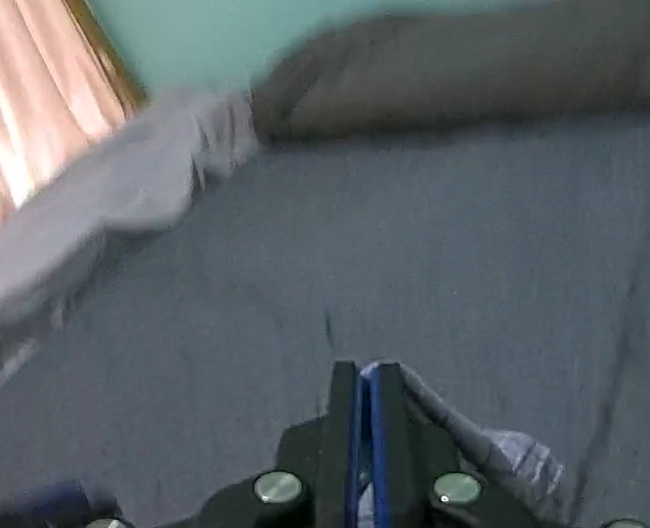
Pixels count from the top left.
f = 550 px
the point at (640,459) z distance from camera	356mm
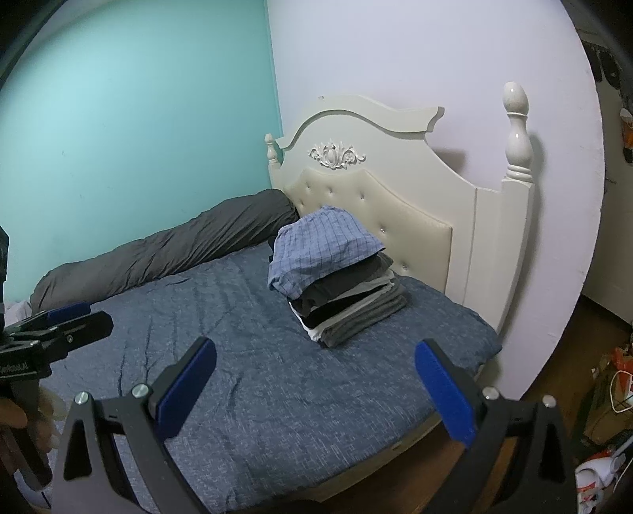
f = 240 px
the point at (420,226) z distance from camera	604mm
